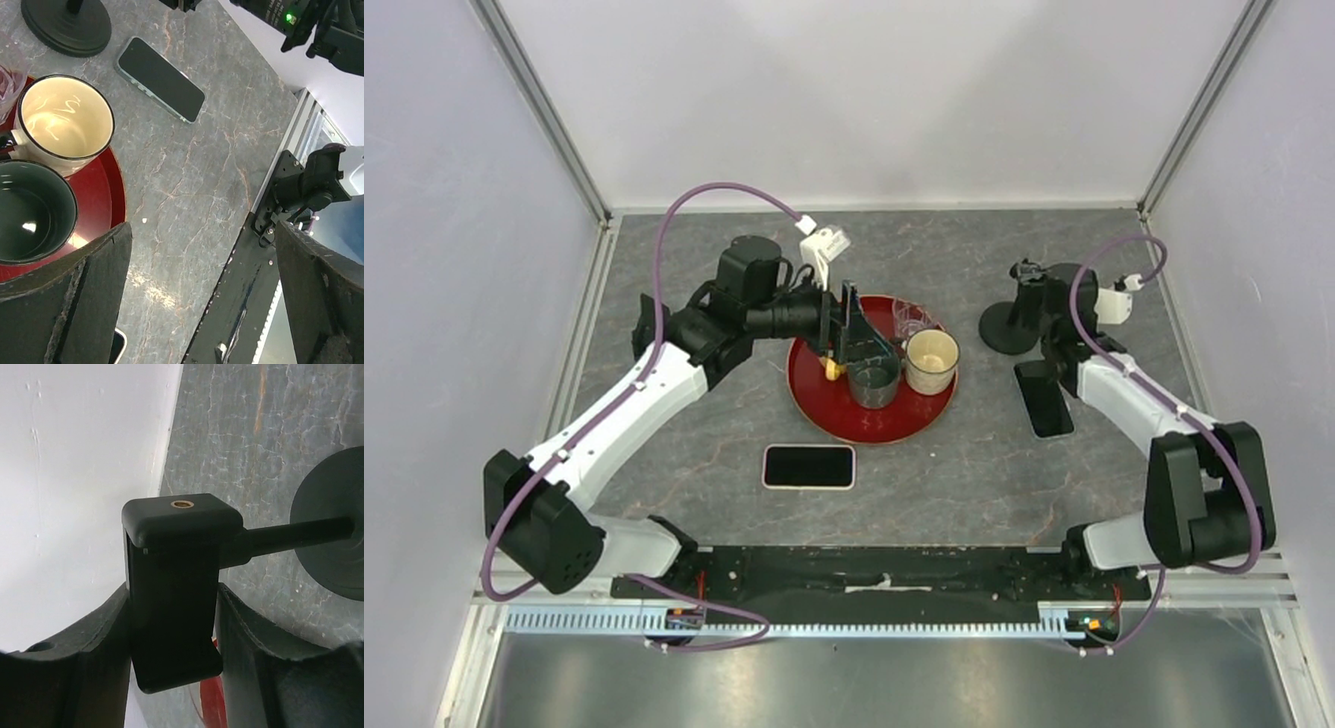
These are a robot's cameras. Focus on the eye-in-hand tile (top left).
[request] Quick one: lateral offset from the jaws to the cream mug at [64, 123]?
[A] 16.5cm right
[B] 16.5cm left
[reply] [B] 16.5cm left
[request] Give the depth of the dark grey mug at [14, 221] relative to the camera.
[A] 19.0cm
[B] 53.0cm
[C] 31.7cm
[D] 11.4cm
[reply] [C] 31.7cm
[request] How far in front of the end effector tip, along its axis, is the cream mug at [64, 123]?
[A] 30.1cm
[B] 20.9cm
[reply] [B] 20.9cm
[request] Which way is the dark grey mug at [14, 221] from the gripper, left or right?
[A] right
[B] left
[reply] [B] left
